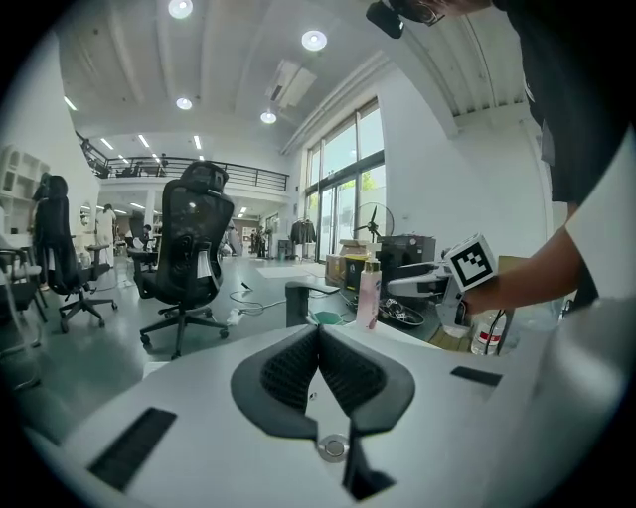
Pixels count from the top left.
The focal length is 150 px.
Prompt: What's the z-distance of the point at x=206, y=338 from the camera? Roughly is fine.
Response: 3 ft

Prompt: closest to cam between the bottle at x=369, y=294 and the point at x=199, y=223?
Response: the bottle at x=369, y=294

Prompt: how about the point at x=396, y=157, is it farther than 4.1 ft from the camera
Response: yep

